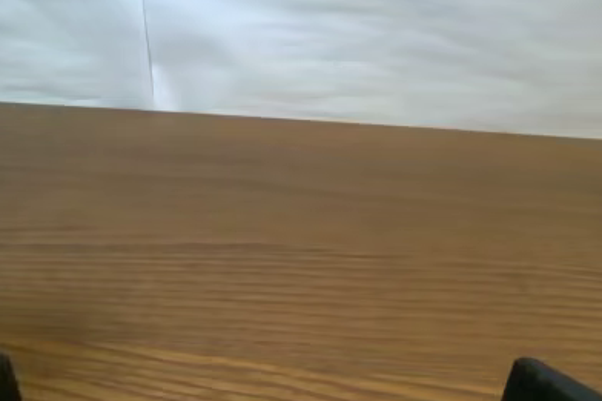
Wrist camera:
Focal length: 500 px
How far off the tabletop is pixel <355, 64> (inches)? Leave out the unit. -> 2.8
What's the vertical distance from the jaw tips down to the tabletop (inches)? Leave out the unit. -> 6.4
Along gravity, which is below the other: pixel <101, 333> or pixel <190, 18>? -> pixel <101, 333>
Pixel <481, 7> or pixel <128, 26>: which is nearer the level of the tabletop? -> pixel <128, 26>
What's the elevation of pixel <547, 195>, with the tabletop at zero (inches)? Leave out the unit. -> 0.0
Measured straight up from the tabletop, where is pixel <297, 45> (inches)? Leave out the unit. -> 3.5
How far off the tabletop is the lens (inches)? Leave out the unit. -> 9.7
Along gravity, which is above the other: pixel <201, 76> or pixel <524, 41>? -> pixel <524, 41>
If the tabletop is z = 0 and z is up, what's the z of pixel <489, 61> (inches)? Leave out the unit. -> 3.3
